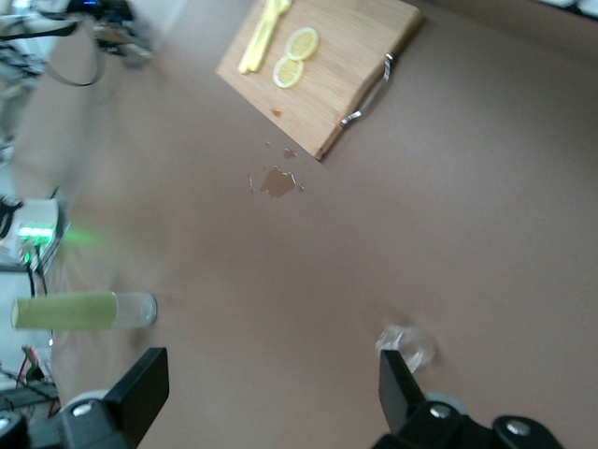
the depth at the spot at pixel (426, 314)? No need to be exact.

Depth: 424 millimetres.

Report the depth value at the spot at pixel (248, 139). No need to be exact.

655 millimetres or so.

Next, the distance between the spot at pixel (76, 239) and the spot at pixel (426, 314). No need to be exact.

roughly 988 millimetres

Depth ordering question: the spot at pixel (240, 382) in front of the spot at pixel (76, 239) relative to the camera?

Yes

